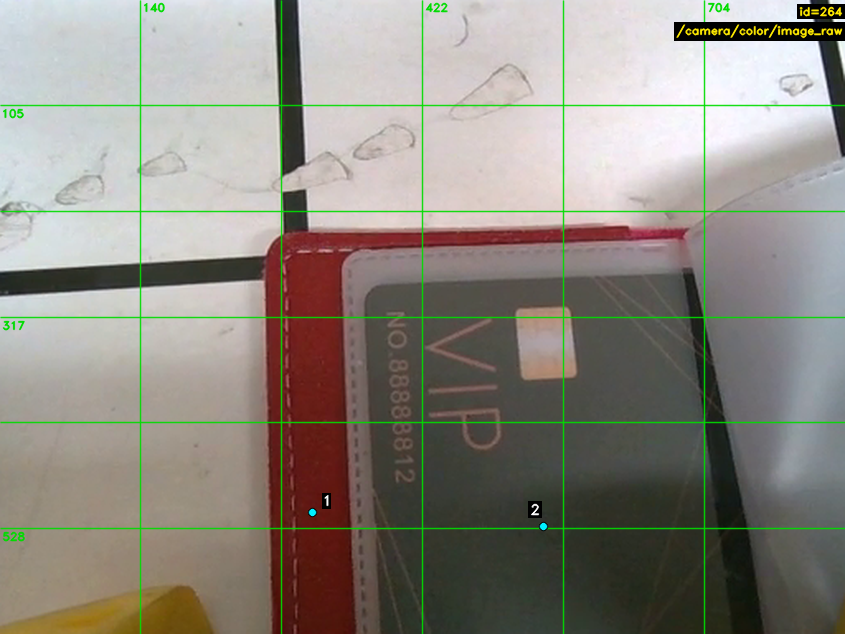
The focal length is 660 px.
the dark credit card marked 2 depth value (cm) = 9.3
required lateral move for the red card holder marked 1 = left
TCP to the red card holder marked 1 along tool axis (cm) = 0.5
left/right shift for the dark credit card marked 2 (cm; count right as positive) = 0.4
